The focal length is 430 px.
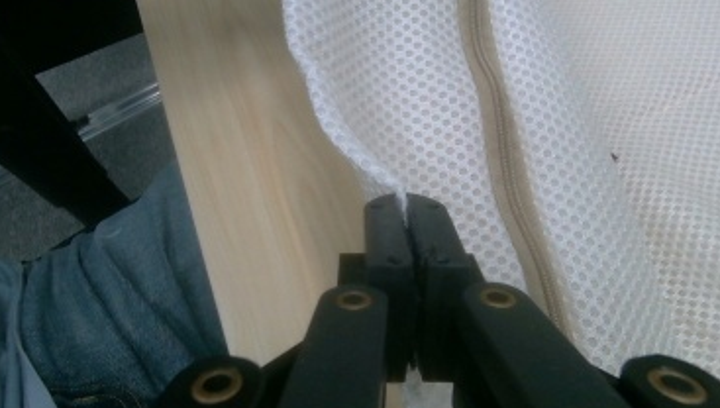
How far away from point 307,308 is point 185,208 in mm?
136

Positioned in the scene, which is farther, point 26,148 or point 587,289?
point 26,148

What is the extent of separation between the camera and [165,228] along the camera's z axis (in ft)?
0.945

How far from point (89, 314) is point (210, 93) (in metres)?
0.160

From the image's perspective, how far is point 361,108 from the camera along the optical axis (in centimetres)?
14.5

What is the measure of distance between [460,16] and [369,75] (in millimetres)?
45

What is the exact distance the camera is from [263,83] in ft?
0.910

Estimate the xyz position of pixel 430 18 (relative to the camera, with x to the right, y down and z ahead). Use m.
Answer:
(0.026, -0.069, 0.158)

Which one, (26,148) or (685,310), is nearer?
(685,310)

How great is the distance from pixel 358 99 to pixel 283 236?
10.3 centimetres

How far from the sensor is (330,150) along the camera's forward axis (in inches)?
9.54

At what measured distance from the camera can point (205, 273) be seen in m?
0.269

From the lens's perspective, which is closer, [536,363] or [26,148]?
[536,363]

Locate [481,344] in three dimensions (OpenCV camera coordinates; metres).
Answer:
(0.018, 0.020, 0.062)

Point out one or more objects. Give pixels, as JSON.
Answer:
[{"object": "mesh", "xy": [575, 134]}]

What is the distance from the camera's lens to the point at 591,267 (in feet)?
0.422

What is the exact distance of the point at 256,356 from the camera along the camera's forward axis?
19.8cm

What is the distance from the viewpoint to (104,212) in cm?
47.0
